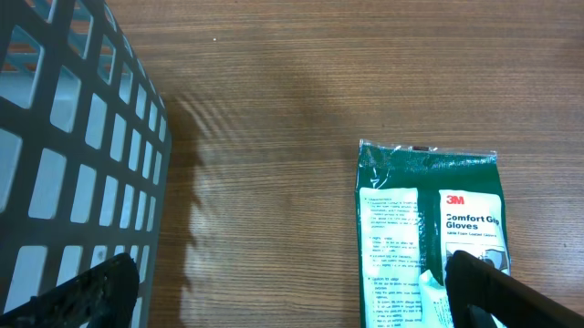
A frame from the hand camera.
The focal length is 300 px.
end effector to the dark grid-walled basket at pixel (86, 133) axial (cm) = 6.5
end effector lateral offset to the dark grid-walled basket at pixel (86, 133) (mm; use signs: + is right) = -100
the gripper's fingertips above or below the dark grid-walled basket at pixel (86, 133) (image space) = below
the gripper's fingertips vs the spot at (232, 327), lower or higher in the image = higher
